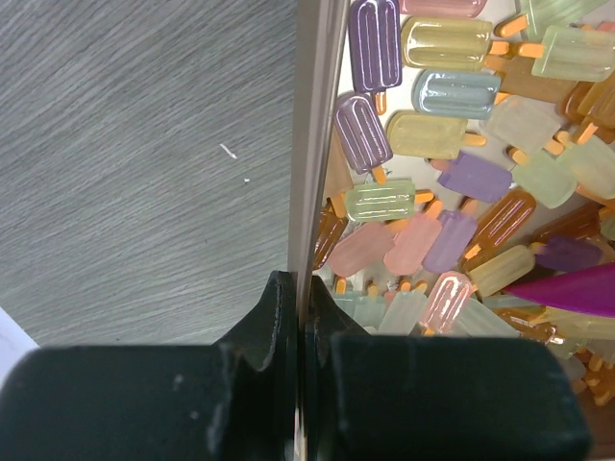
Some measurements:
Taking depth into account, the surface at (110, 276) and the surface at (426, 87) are 23.0 cm apart.
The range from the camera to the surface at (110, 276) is 25.8 cm.
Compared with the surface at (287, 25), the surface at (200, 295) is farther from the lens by 8.6 cm.
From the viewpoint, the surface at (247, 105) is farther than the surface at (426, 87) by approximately 3.7 cm.
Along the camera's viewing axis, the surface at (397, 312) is 19.7 cm out.
